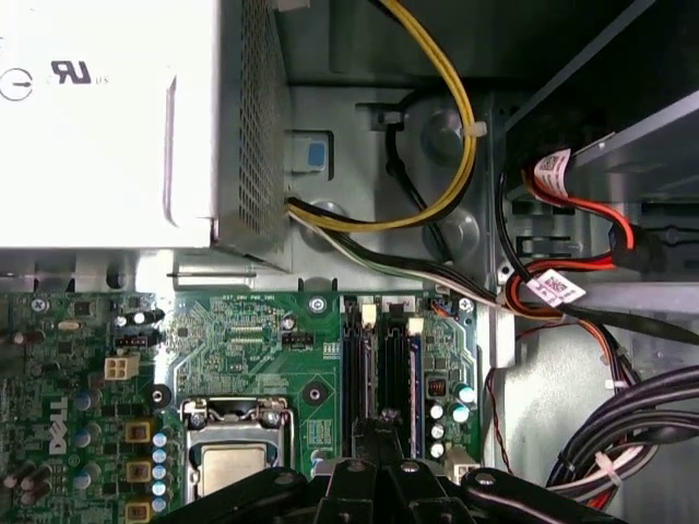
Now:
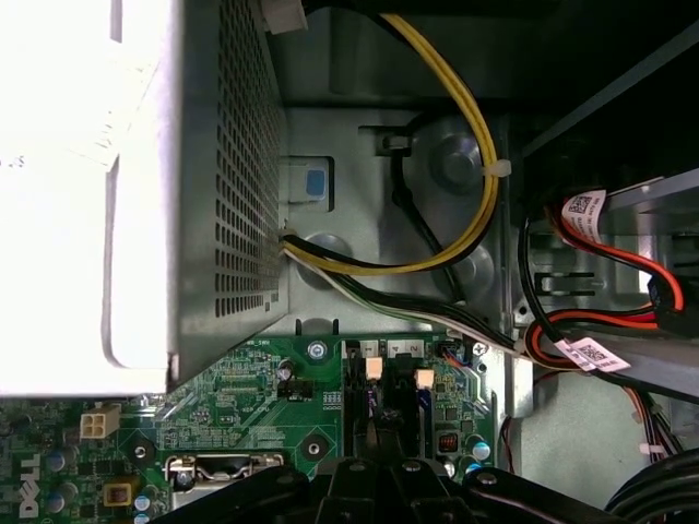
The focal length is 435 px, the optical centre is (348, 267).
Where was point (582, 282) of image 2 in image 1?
[560, 245]
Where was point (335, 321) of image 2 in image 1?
[334, 280]
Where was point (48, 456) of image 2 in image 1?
[75, 398]
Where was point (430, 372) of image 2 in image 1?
[420, 321]
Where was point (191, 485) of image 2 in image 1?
[204, 425]
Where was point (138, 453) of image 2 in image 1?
[155, 397]
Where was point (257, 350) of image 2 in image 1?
[263, 305]
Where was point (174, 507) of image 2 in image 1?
[188, 446]
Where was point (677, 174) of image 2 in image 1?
[625, 128]
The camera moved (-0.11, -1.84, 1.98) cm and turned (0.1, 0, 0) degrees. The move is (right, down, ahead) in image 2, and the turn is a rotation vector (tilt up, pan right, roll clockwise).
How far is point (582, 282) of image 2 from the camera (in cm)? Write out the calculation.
In image 1: (560, 245)
Lens distortion: small
With the camera's turn undone = (560, 245) rotated by (-0.1, 0, 0) degrees = (560, 246)
Disparity in y = 246 - 282 = -36 px
Pixels from centre = 246 - 267 = -21 px
Depth = (focal length * move down - pixels from centre * move ahead) / disparity = (435 * (-1.84) - (-21) * 1.98) / (-36) = (-800.4 - (-41.58)) / (-36) = -758.82 / (-36) = 21.1 cm
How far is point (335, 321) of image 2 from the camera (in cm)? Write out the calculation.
In image 1: (334, 280)
Lens distortion: small
With the camera's turn undone = (334, 280) rotated by (-0.1, 0, 0) degrees = (334, 281)
Disparity in y = 281 - 321 = -40 px
Pixels from centre = 281 - 267 = 14 px
Depth = (focal length * move down - pixels from centre * move ahead) / disparity = (435 * (-1.84) - 14 * 1.98) / (-40) = (-800.4 - 27.72) / (-40) = -828.12 / (-40) = 20.7 cm
